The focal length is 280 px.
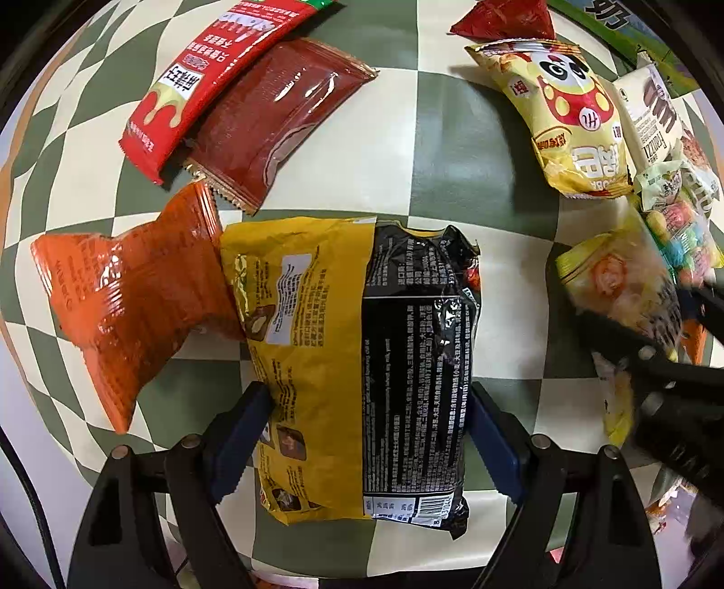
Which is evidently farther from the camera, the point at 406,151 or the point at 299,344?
the point at 406,151

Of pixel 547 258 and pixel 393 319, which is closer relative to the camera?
pixel 393 319

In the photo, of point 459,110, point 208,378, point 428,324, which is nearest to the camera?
point 428,324

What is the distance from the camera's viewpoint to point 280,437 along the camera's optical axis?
11.8 centimetres

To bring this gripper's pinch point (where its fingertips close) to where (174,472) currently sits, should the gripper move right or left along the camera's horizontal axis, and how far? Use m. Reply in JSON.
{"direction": "left", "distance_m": 0.051}

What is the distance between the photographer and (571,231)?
139mm

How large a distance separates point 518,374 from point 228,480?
0.163m

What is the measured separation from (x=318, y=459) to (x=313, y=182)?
0.143 m

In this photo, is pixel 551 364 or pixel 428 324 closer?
pixel 428 324

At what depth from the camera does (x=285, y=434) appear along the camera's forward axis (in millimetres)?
117

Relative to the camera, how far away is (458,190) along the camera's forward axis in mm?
140

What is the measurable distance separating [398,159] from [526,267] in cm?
9.7

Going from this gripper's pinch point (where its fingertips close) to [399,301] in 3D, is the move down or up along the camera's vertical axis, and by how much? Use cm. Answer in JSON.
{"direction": "up", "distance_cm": 3.7}

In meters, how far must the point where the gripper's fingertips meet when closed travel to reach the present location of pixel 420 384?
0.038

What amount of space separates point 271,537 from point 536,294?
0.281m

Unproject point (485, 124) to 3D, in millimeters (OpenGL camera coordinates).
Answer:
(75, 112, -132)

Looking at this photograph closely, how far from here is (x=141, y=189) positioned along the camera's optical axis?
0.143 metres

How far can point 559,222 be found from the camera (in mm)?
139

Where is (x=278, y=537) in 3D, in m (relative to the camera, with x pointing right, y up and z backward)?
(-0.075, -0.201, -0.170)

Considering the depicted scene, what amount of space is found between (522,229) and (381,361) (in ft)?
0.385

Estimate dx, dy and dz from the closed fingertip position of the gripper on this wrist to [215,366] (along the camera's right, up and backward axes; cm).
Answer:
(-9.6, -0.4, -2.8)

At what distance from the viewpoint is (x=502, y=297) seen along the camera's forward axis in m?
0.146

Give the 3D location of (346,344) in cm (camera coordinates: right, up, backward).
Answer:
(-0.6, -1.4, -10.0)

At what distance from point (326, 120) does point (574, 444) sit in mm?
291

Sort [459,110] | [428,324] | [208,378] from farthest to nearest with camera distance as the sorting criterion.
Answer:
[208,378], [459,110], [428,324]

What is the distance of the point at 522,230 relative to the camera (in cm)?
14.2

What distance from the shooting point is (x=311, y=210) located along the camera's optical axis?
14.6cm
